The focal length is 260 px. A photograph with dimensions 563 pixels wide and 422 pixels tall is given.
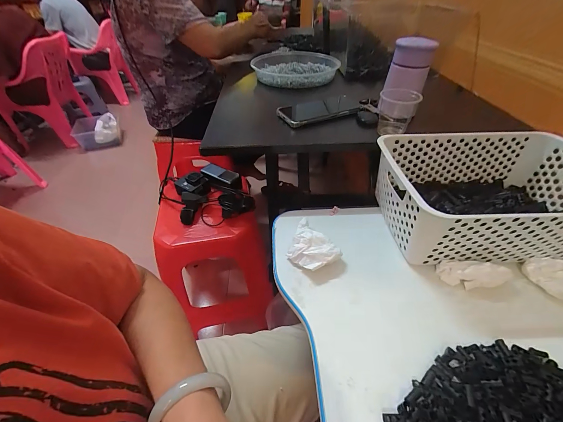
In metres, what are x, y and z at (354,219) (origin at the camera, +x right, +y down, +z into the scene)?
(0.127, 0.015, 0.453)

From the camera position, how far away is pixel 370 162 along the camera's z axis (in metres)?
1.418

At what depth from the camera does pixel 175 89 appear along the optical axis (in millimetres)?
964

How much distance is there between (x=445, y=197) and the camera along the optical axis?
0.442 m

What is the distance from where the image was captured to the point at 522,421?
23.2 centimetres

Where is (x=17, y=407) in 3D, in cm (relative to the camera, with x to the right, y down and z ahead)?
(-15.9, 11.8, 15.7)

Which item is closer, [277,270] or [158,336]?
[158,336]

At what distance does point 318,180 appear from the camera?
5.790 ft

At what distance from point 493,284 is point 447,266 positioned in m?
0.055

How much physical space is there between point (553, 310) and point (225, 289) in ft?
3.250

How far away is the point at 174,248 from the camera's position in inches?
26.89

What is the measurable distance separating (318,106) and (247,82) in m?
0.358

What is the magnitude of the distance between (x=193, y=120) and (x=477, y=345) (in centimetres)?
106.9

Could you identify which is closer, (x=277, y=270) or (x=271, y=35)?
(x=277, y=270)

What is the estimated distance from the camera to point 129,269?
0.307 m

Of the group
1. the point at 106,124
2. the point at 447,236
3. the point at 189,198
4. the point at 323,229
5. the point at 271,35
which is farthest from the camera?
the point at 106,124

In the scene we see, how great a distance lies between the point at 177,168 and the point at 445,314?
1.140 metres

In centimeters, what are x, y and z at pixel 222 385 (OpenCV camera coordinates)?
(-5.3, 15.9, 23.7)

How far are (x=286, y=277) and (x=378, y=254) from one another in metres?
0.143

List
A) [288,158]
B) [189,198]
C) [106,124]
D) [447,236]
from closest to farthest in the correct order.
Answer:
1. [447,236]
2. [189,198]
3. [288,158]
4. [106,124]

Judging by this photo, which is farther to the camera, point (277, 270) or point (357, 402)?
point (277, 270)

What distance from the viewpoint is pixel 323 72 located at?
653mm

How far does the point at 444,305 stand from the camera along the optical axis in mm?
332
